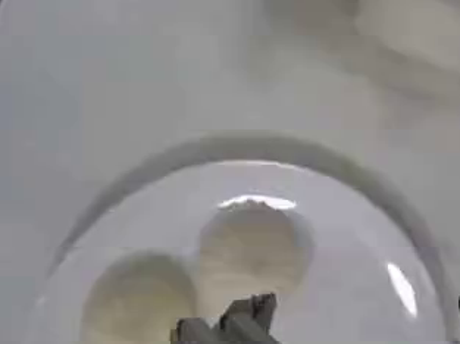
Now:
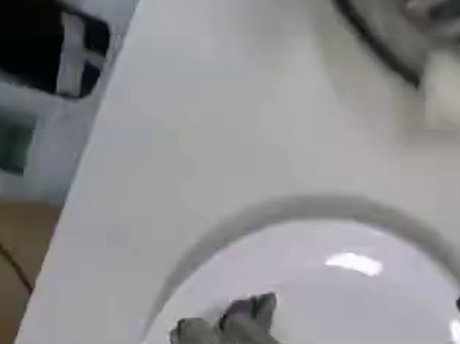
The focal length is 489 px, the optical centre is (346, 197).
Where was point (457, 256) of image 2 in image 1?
[405, 206]
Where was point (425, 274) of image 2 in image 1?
[368, 223]
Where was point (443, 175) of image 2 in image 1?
[391, 117]
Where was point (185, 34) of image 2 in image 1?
out of view
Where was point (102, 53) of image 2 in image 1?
out of view
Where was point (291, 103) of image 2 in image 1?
[222, 30]
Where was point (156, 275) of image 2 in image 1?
[59, 221]
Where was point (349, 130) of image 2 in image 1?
[287, 63]
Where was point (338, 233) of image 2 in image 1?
[271, 176]
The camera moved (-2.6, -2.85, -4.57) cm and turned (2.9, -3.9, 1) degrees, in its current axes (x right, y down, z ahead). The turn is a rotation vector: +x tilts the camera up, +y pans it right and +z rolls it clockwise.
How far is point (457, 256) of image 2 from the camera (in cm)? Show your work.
Match in image 1: (405, 206)
Lens distortion: small
With the camera's turn undone = (405, 206) rotated by (-2.9, 3.9, -1) degrees = (440, 230)
Shift in y = 230 - 256 = -26 px
Pixels from centre = 230 - 197 = 33 px
Depth = (focal length × move down - pixels from centre × move ahead) / shift = (489 × (-2.85) - 33 × (-4.57)) / (-26) = (-1393.65 - (-150.81)) / (-26) = -1242.84 / (-26) = 47.8 cm
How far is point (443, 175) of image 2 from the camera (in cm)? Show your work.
Match in image 1: (391, 117)
Lens distortion: small
With the camera's turn undone = (391, 117) rotated by (-2.9, 3.9, -1) degrees = (423, 141)
Shift in y = 141 - 175 = -34 px
Pixels from centre = 141 - 197 = -56 px
Depth = (focal length × move down - pixels from centre × move ahead) / shift = (489 × (-2.85) - (-56) × (-4.57)) / (-34) = (-1393.65 - 255.92) / (-34) = -1649.57 / (-34) = 48.5 cm
